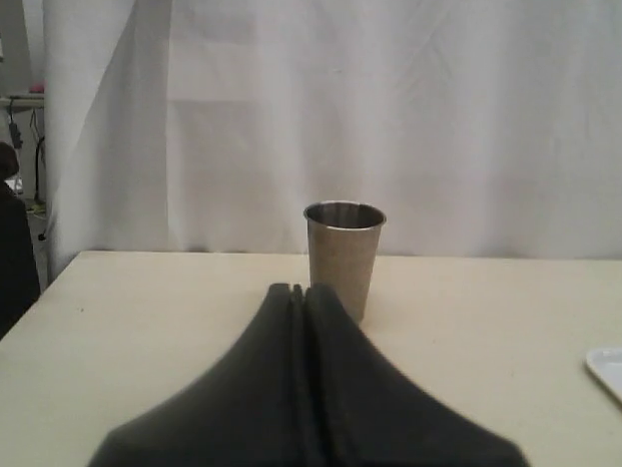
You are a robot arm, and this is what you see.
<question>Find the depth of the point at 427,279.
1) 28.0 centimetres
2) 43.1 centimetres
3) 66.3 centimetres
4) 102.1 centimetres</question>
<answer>3</answer>
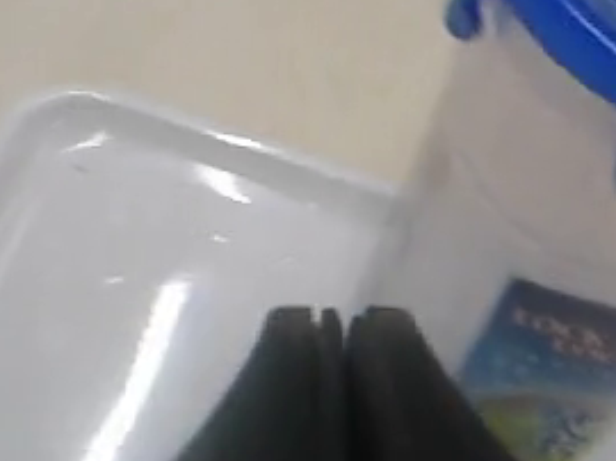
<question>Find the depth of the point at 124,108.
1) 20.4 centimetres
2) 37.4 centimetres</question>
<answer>2</answer>
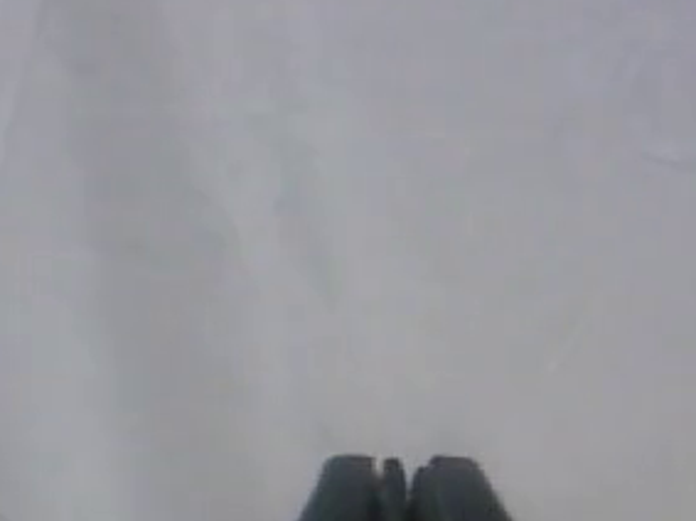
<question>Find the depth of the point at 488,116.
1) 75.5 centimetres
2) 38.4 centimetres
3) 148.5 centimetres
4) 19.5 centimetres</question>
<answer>1</answer>
